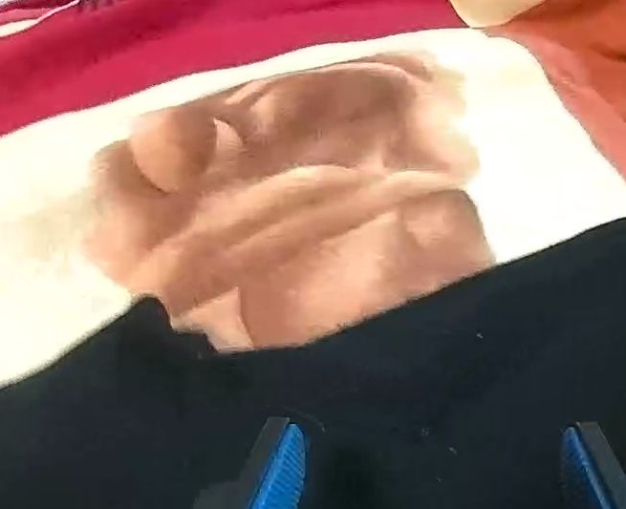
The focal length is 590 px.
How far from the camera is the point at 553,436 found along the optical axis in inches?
5.83

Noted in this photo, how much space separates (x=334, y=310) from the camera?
19.7 centimetres

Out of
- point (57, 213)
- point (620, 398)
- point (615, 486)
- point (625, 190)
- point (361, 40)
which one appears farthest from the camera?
point (361, 40)

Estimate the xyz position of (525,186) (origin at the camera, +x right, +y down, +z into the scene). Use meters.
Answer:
(0.090, -0.030, 0.239)

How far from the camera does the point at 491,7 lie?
35.0 centimetres

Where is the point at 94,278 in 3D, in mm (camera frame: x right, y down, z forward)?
(-80, 7, 204)

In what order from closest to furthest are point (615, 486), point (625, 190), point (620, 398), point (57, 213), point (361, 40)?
1. point (615, 486)
2. point (620, 398)
3. point (57, 213)
4. point (625, 190)
5. point (361, 40)

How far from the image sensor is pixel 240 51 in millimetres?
295

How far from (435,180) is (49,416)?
0.551ft

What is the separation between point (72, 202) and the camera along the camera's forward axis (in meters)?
0.212

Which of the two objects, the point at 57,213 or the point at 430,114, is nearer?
the point at 57,213

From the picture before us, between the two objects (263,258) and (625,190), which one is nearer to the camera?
(263,258)

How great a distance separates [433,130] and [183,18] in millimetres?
154

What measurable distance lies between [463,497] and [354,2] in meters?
0.298

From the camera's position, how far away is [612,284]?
0.186 m

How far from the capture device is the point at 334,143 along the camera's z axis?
0.243 meters

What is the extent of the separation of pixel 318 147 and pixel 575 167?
12.1 cm

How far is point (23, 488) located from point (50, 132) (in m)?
0.164

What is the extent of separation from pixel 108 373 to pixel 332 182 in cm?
11.5

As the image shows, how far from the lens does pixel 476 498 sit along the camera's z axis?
138mm

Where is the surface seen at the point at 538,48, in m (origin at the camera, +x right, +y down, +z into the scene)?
(0.123, -0.119, 0.302)

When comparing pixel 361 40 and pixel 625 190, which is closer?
pixel 625 190

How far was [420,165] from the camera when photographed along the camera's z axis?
9.45 inches
